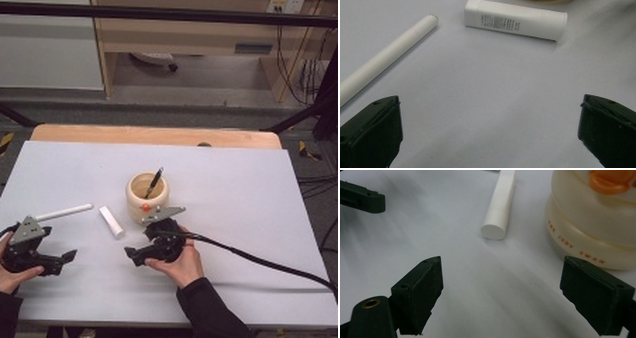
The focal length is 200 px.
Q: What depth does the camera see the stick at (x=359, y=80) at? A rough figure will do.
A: About 139 mm
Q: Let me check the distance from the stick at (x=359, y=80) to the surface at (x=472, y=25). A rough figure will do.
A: About 109 mm
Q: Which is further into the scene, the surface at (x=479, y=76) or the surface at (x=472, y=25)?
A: The surface at (x=472, y=25)
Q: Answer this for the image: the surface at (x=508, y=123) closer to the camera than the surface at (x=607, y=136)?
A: No
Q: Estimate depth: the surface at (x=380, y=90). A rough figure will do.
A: About 147 mm
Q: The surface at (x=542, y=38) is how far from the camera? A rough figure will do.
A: About 195 mm
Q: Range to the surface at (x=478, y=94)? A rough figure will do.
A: About 153 mm
